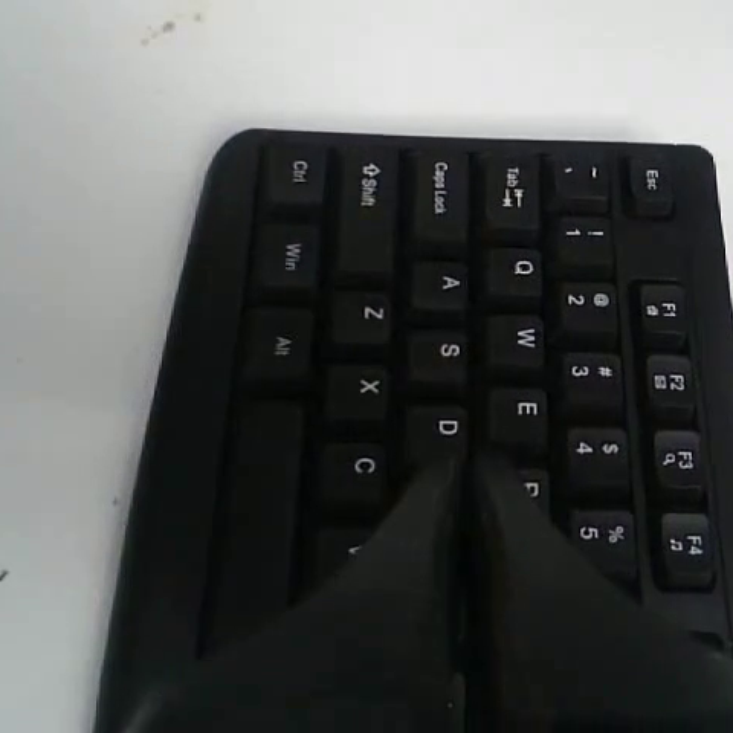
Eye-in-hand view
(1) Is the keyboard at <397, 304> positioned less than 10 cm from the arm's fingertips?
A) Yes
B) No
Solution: A
